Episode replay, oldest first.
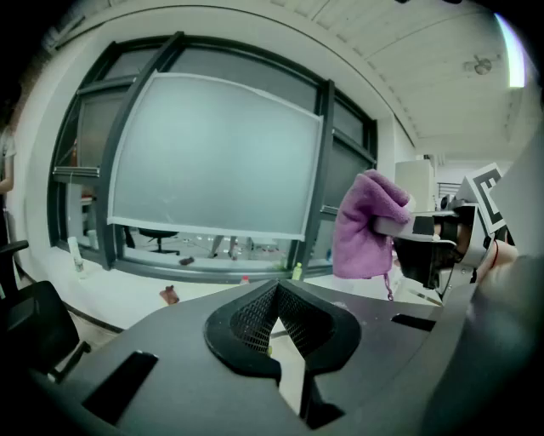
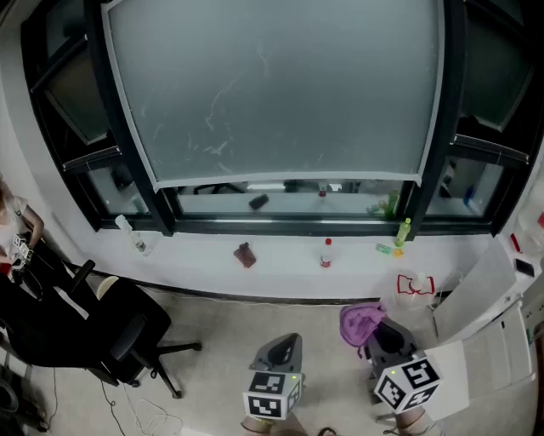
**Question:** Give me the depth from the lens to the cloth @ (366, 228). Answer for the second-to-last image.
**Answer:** Approx. 0.146 meters.

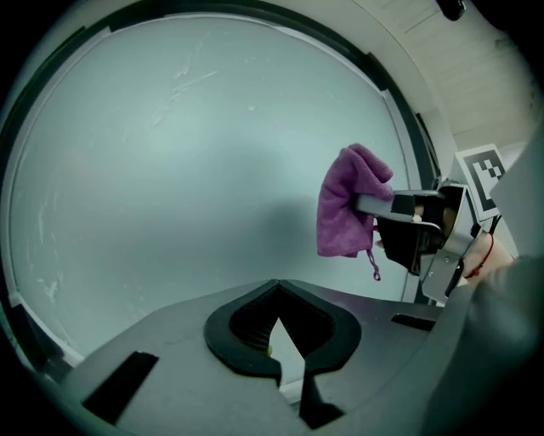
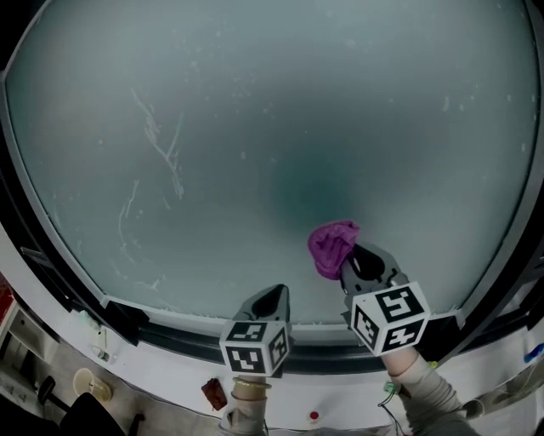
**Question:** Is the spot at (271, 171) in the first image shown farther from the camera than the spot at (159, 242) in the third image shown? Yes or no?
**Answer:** Yes.

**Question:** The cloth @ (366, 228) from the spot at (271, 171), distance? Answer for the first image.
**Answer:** Approx. 0.933 meters.

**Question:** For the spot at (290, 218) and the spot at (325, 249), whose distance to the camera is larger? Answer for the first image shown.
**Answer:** The spot at (325, 249).

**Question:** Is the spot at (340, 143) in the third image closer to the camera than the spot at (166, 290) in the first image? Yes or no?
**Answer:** Yes.

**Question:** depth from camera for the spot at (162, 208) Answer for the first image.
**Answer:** Approx. 0.738 meters.

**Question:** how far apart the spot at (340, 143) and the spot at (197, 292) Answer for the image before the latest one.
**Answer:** Approx. 0.372 meters.

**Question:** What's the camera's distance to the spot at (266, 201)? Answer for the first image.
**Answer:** Approx. 1.015 meters.

